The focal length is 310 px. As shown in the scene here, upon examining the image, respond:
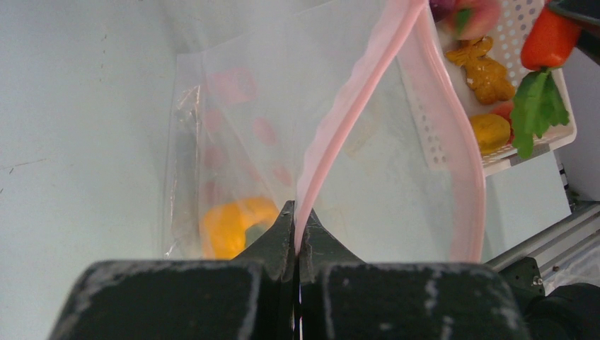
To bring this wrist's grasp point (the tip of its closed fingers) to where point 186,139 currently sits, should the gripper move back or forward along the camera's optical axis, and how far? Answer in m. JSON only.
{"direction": "forward", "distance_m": 0.186}

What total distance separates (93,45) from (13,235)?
0.198m

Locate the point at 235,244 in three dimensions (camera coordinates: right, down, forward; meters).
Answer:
(-0.075, 0.083, 0.339)

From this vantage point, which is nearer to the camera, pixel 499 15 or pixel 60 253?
pixel 60 253

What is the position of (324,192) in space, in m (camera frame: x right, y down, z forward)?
(0.028, 0.028, 0.386)

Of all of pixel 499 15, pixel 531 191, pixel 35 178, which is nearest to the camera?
pixel 35 178

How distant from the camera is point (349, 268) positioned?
1.35 inches

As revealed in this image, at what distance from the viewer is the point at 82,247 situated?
0.970 ft

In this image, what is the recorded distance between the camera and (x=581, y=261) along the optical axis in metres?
0.529

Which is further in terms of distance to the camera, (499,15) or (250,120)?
(499,15)

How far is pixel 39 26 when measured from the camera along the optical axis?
0.972 ft

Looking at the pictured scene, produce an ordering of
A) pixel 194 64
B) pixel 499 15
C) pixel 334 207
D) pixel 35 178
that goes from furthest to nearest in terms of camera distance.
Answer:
pixel 499 15, pixel 334 207, pixel 194 64, pixel 35 178

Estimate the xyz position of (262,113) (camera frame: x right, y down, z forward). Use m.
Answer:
(-0.049, -0.069, 0.372)

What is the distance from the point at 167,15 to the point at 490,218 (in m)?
0.528

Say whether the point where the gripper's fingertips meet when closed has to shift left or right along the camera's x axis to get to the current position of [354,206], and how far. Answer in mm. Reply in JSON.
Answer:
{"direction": "right", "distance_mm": 69}

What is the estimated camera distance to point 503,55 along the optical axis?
0.481 meters

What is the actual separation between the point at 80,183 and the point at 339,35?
358mm

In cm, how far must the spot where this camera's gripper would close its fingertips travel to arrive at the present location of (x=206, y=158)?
22.2

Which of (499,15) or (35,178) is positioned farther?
(499,15)

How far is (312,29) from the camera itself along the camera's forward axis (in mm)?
402

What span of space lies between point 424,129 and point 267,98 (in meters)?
0.227

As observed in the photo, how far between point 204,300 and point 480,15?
1.753 feet

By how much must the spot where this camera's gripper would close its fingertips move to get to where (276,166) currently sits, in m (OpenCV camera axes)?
(-0.030, -0.024, 0.224)

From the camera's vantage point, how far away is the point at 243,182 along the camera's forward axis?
35.7cm

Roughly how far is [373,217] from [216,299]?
1.284ft

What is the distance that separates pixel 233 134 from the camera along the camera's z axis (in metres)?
0.356

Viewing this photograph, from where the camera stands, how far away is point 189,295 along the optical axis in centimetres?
3.2
